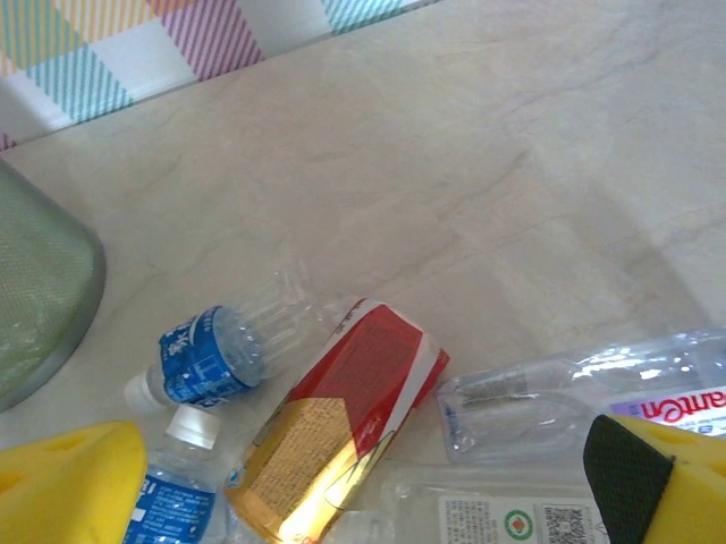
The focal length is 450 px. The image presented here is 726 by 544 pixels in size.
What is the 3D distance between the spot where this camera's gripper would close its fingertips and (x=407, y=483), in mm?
154

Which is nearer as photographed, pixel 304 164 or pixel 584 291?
pixel 584 291

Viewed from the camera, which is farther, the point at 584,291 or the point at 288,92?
the point at 288,92

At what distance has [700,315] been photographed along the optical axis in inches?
10.84

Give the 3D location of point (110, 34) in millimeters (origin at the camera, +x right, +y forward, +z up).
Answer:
(-274, 489, 265)

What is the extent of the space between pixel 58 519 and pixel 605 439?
0.316 feet

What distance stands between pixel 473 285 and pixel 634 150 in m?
0.17

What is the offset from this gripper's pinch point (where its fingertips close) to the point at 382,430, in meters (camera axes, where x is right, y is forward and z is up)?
(0.012, 0.149, -0.050)

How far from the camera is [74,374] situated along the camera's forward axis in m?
0.38

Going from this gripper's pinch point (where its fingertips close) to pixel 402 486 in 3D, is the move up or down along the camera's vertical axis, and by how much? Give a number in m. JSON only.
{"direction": "down", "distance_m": 0.074}

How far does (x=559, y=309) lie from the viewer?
30.0 centimetres

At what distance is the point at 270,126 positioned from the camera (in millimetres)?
467

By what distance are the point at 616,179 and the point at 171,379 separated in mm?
349

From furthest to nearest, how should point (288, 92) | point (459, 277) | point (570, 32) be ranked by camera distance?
point (288, 92)
point (570, 32)
point (459, 277)

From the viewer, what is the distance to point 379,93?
44.8 centimetres

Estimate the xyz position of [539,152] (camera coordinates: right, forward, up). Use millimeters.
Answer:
(149, 364, 100)

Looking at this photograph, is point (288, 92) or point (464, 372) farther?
point (288, 92)

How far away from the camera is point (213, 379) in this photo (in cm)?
28.3

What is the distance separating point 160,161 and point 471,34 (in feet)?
1.17

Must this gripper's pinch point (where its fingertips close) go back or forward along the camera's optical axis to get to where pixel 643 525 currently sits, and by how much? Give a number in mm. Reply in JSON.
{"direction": "back", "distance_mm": 17}

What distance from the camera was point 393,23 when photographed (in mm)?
498

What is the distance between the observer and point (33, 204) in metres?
0.37

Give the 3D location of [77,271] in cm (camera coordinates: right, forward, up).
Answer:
(-24.9, 39.3, 0.2)

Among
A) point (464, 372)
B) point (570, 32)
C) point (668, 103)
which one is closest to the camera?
point (464, 372)

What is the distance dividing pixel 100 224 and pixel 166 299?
143mm

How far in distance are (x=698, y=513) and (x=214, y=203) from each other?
1.402ft

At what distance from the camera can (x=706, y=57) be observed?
14.43 inches
